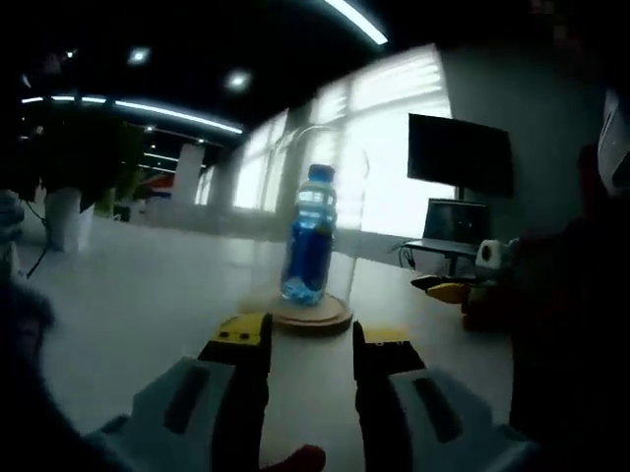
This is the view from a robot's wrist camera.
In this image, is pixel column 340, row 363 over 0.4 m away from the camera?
No.

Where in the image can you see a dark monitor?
column 460, row 154

